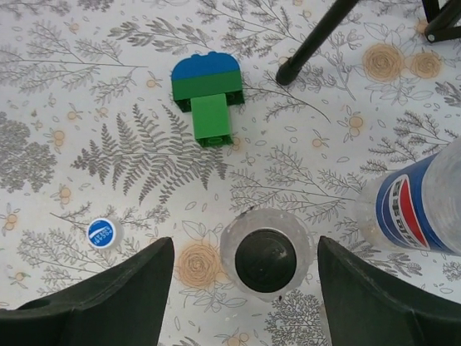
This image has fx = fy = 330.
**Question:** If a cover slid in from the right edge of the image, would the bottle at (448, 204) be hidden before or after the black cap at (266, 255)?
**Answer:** before

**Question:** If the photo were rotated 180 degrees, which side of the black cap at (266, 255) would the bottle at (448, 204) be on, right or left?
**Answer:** left

